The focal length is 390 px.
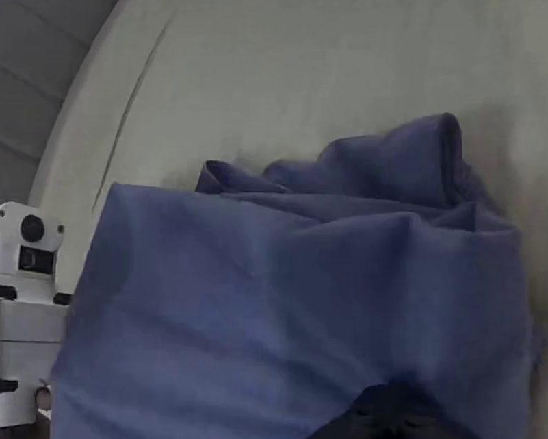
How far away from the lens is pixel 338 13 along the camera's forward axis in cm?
19.6

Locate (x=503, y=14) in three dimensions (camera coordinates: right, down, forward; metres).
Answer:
(0.087, -0.086, 0.124)

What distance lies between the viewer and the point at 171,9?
432 millimetres

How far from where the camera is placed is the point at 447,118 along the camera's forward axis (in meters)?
0.12

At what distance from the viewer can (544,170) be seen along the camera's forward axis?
9.8 cm

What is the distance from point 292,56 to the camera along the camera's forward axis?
21.0cm

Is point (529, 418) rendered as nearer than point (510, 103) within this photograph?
Yes

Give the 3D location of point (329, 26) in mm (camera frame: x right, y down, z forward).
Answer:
(25, -106, 197)

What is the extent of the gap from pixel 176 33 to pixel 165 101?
10.4 centimetres

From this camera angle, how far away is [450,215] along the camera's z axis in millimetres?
107

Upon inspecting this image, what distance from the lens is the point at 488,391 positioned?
8.5cm

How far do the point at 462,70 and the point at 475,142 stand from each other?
0.03 metres

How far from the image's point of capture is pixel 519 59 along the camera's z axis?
11.4cm

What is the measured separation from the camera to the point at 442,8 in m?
0.15

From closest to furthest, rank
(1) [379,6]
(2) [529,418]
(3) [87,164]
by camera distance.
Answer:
(2) [529,418] < (1) [379,6] < (3) [87,164]

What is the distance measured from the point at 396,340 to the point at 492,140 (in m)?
0.07

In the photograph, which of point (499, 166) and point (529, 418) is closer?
point (529, 418)

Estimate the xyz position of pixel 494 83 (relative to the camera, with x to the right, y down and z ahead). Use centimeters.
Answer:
(7.7, -5.1, 11.9)

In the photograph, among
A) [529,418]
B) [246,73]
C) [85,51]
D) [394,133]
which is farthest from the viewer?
[85,51]

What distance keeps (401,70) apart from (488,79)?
40mm

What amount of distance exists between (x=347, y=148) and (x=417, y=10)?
8.0cm

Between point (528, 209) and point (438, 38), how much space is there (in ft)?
0.29

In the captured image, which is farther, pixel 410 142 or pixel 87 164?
pixel 87 164
